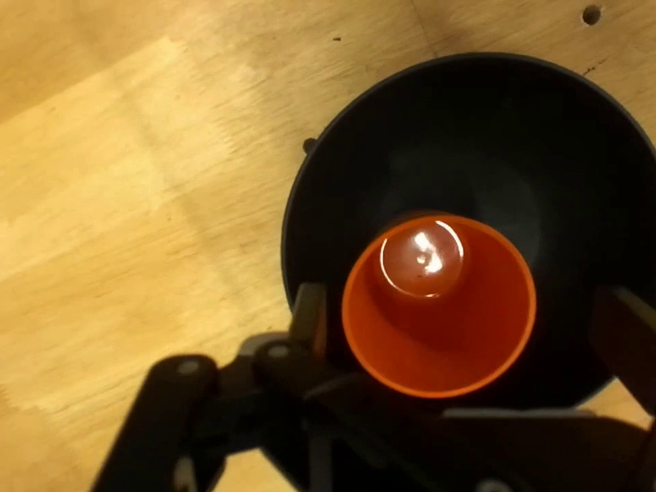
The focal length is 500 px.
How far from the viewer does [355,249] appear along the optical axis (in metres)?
0.26

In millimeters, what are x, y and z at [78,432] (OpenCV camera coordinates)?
(-159, 120, 336)

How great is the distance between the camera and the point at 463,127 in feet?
0.82

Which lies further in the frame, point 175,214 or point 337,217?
point 175,214

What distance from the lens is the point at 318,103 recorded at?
0.902ft

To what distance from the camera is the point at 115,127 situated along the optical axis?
0.956 ft

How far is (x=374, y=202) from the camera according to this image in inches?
10.44

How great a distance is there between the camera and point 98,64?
28.6cm

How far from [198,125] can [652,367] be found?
245 millimetres

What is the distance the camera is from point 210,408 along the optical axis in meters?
0.10

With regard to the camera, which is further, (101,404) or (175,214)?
(101,404)

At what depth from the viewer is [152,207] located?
0.979 feet

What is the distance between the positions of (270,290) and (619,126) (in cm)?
20.1

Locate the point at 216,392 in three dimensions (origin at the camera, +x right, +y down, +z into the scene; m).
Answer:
(-0.023, 0.031, 0.108)

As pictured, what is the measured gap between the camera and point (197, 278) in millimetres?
304

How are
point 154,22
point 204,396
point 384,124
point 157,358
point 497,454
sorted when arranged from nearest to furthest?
point 497,454 < point 204,396 < point 384,124 < point 154,22 < point 157,358

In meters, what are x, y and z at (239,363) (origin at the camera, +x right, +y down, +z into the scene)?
(-0.021, 0.028, 0.121)

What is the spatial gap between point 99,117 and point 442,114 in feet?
0.62

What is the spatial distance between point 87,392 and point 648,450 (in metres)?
0.33

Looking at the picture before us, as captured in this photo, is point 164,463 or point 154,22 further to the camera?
point 154,22

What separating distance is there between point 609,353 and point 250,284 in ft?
0.67

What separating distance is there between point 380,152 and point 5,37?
0.22m

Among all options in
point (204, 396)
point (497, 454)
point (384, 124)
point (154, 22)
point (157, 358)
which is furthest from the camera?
point (157, 358)
